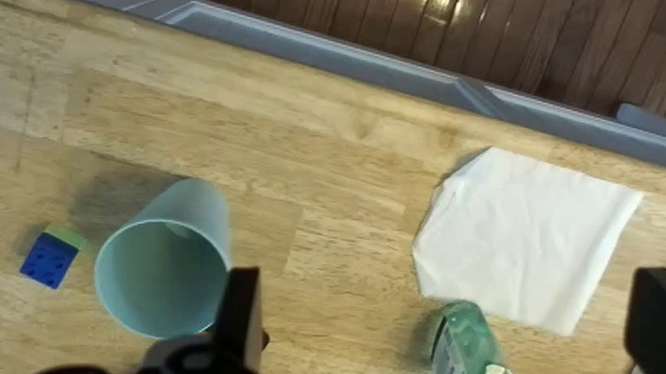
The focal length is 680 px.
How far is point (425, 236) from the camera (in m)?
0.583
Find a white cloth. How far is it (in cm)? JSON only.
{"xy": [525, 221], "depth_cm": 58.2}
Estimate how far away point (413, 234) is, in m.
0.581
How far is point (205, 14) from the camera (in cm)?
93.2
